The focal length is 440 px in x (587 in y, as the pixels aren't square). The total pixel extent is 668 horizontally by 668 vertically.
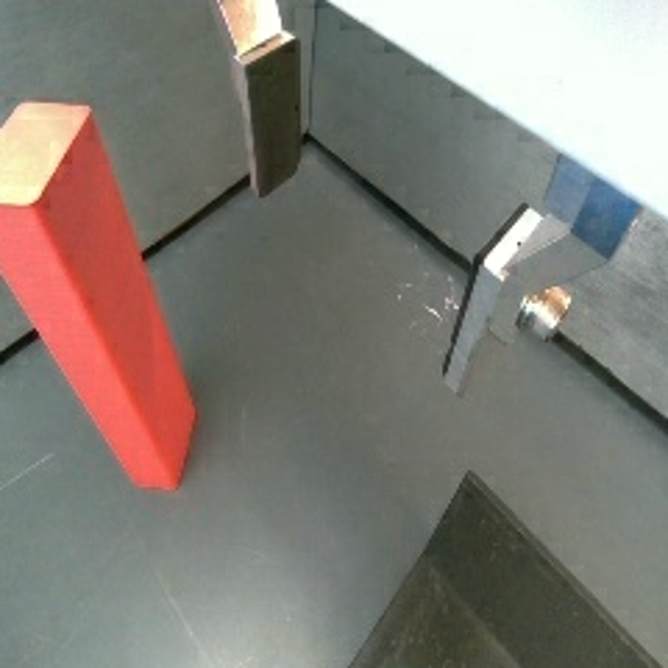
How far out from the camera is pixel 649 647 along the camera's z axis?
205mm

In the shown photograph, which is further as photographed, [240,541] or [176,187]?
[176,187]

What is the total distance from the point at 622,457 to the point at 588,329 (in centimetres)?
6.2

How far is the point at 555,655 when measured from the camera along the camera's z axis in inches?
7.35

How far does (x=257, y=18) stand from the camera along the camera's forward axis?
11.9 cm

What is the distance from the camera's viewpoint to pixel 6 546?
0.737 ft

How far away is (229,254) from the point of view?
12.97 inches

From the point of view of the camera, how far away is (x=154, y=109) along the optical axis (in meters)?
0.320

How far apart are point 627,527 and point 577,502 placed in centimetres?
2.6

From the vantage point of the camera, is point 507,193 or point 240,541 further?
point 507,193

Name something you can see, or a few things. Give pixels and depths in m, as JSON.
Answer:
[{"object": "bar", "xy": [96, 293], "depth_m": 0.155}]

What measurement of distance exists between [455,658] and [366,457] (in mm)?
88

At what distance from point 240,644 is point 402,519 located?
94 millimetres

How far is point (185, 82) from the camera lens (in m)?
0.330

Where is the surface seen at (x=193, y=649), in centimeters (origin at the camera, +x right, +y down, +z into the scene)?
(-6.7, 11.3, 20.3)

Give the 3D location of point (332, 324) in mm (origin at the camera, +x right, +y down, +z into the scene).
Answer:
(-1, -5, 299)

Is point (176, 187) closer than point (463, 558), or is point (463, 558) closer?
point (463, 558)

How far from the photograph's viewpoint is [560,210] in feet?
0.307
